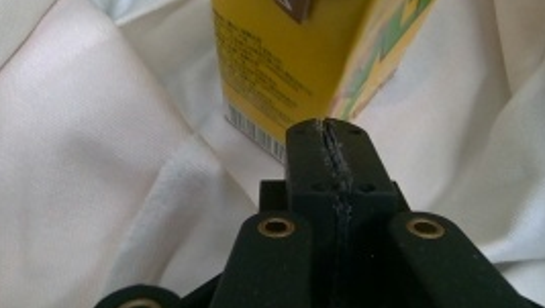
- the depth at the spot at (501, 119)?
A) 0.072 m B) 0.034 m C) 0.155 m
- C)
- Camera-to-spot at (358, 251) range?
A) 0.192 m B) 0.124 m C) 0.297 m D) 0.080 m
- D)
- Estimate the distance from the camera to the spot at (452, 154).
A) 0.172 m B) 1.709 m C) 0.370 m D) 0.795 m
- A)
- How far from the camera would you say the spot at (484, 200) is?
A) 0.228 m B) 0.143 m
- B)
